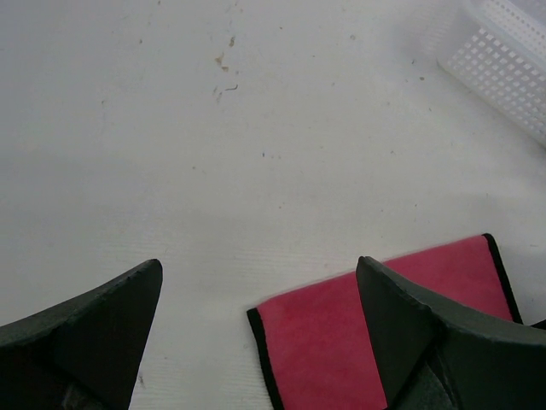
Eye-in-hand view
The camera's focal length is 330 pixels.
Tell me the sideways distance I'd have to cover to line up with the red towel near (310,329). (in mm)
right: 40
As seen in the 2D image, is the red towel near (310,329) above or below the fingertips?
Below.
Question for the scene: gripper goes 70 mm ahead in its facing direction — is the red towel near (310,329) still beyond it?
No.
